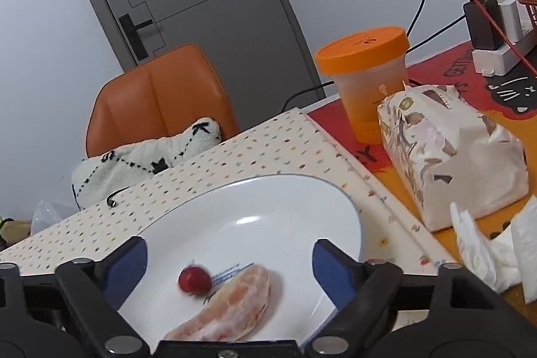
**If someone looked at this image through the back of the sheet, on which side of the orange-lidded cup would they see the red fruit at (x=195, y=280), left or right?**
right

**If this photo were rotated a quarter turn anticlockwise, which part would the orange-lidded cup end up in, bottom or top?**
top

